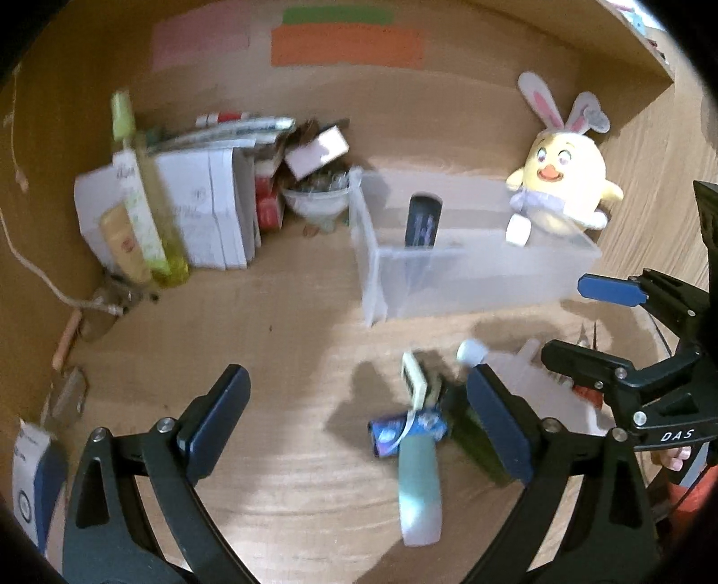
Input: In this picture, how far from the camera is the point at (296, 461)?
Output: 14.9 cm
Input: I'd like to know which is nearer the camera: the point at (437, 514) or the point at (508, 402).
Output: the point at (508, 402)
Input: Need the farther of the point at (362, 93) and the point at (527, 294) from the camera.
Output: the point at (362, 93)
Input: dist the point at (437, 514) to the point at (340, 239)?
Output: 29.5 cm
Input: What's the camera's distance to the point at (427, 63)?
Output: 28.4 cm
